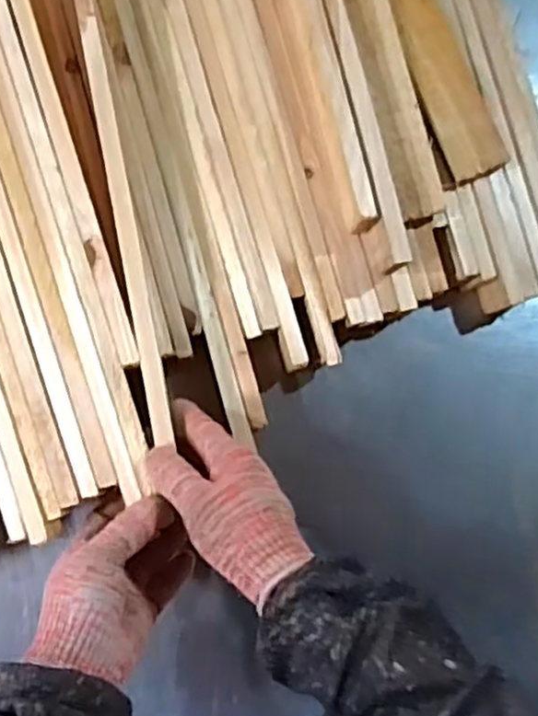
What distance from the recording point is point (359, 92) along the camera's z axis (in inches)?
22.98

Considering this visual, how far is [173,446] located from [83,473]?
0.237 ft

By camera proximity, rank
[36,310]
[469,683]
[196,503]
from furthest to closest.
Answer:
1. [36,310]
2. [196,503]
3. [469,683]

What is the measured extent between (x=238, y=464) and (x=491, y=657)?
301mm

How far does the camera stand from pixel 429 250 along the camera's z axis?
62.3 centimetres

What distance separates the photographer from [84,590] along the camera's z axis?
469 millimetres

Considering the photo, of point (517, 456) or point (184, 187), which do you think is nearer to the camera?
point (184, 187)

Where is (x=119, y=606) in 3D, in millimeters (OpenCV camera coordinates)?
(-104, 170, 482)

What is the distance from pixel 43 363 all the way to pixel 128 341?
0.069 meters

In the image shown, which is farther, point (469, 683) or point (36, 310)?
point (36, 310)

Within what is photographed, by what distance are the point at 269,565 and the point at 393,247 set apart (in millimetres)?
267

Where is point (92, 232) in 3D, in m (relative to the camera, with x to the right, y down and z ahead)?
(-0.143, -0.102, 0.548)

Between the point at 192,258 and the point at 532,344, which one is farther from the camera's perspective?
the point at 532,344

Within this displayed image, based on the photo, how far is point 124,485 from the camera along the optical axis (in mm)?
532

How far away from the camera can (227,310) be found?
60.0 centimetres

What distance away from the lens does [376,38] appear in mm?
616

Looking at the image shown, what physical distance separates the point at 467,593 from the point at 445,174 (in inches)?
14.42

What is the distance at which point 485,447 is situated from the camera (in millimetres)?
669

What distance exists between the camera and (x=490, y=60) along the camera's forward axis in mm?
647

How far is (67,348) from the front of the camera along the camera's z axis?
53.8 cm

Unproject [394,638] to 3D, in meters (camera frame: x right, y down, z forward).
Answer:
(0.072, 0.165, 0.436)

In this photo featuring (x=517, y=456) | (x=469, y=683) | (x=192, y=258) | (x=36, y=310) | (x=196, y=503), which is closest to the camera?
(x=469, y=683)

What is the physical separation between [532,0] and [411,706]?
0.662 m
